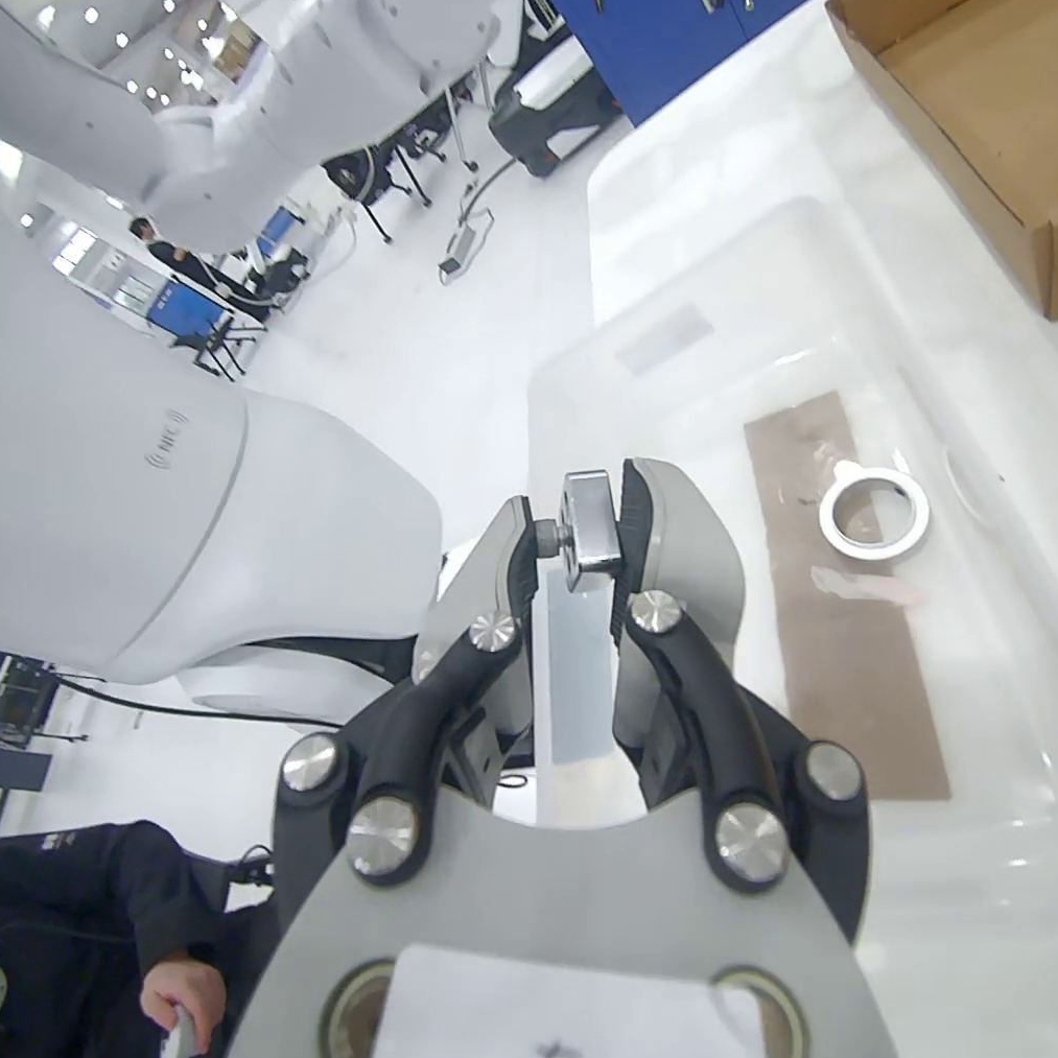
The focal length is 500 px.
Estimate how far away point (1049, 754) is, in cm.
18.6
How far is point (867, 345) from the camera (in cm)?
30.0
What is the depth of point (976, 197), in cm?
26.3
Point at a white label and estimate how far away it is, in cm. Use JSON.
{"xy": [459, 1014], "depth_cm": 4.3}
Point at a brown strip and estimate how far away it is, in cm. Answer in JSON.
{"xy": [853, 677], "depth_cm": 23.9}
